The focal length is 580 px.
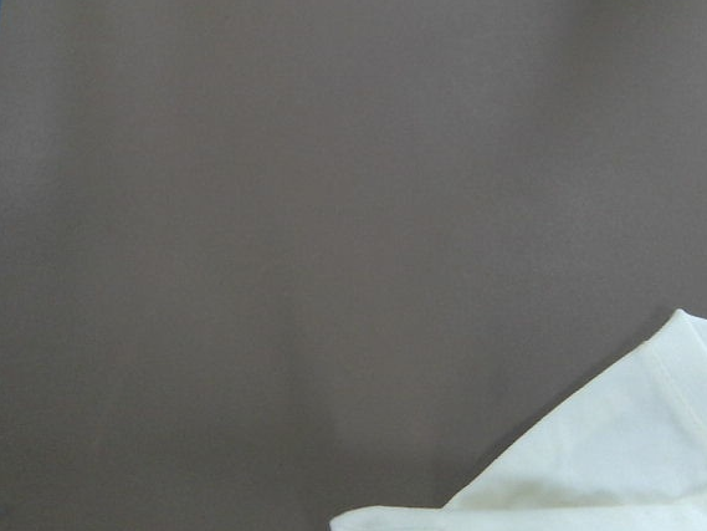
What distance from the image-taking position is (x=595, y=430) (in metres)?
0.223

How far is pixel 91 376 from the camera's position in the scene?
9.09 inches

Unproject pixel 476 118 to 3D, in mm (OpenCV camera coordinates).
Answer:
(60, -71, 281)

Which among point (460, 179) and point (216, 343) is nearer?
point (216, 343)

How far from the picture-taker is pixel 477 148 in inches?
10.80

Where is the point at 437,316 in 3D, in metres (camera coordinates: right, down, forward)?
(0.035, 0.021, 0.242)

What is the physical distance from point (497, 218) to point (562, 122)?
6.4 centimetres

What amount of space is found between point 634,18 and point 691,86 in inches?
1.94

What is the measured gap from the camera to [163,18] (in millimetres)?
300

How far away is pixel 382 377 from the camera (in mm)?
233

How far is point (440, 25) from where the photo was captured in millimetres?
303

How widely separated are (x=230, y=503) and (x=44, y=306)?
0.369 feet

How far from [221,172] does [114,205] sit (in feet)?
0.162

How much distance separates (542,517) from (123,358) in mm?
172

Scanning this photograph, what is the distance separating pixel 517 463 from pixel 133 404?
0.493 ft

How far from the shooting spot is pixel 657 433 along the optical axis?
8.83 inches

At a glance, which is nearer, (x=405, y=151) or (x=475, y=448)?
(x=475, y=448)

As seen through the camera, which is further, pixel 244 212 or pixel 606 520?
pixel 244 212

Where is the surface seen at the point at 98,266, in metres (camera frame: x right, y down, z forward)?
(-0.109, 0.001, 0.248)

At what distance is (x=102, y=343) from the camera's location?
23.6cm

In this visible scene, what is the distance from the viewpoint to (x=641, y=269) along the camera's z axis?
0.253 metres
